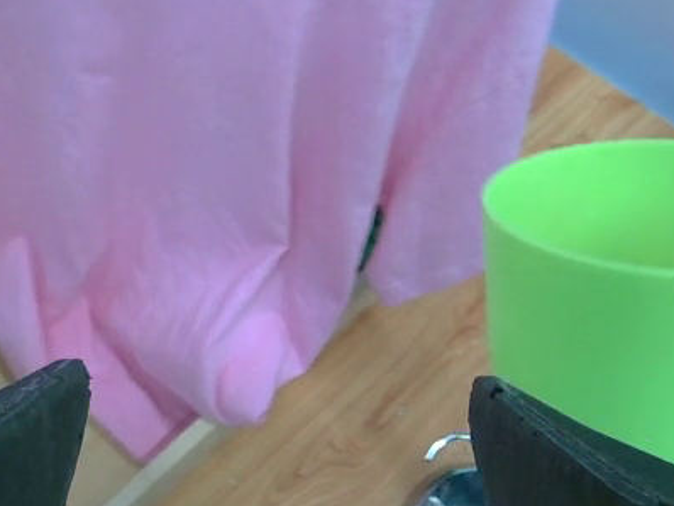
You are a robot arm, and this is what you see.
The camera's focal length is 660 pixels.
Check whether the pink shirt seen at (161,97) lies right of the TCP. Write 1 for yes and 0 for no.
0
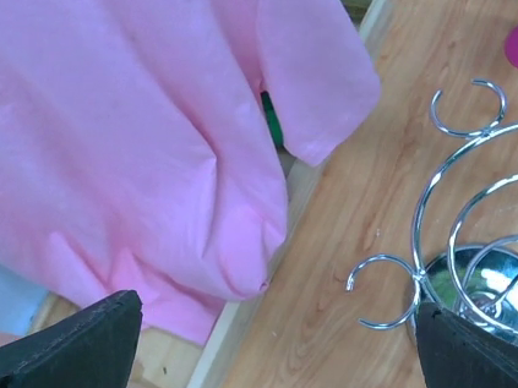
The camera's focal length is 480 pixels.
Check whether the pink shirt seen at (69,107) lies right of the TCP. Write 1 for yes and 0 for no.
0
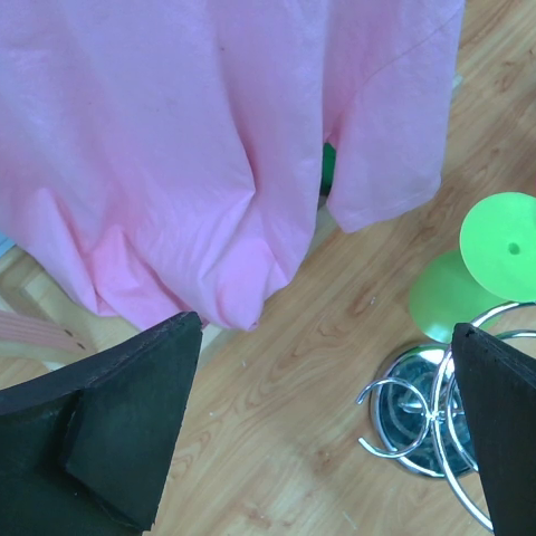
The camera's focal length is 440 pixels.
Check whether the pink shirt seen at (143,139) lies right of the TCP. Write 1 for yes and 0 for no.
0
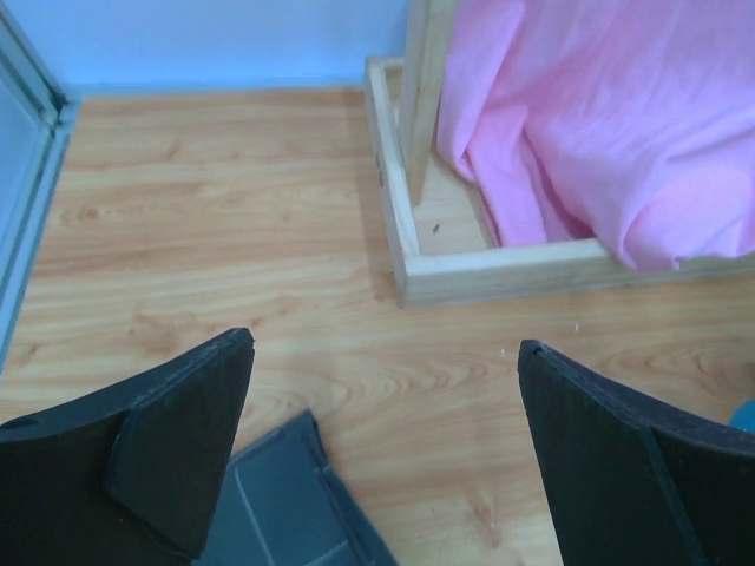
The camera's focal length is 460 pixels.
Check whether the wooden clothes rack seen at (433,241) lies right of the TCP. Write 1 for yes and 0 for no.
1
